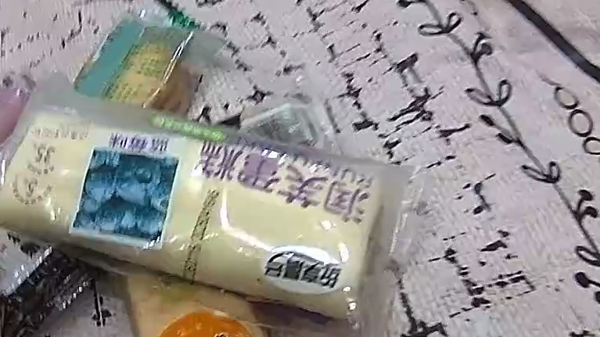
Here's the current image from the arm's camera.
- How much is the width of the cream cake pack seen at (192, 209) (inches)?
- about 1.7 inches
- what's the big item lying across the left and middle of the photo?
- It's a packaged snack in a clear plastic wrapper with Chinese text on it.
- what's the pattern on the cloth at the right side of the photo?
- It has dark curling vines with small leaves, plus broken dark streaks, on a pale background.
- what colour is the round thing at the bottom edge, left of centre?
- It's orange.
